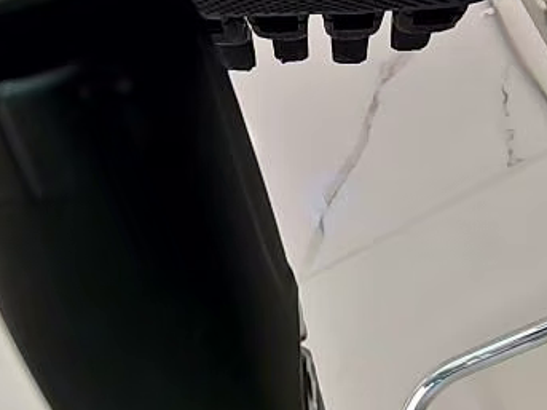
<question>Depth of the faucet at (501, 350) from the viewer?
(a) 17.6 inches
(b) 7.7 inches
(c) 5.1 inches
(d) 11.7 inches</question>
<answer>a</answer>
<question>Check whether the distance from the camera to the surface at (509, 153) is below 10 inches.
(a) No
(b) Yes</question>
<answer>a</answer>
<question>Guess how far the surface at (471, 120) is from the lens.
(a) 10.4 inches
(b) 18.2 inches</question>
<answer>b</answer>
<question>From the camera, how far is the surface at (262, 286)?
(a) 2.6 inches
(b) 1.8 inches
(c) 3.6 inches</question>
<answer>a</answer>
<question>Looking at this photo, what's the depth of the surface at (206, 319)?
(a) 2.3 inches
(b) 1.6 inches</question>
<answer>a</answer>
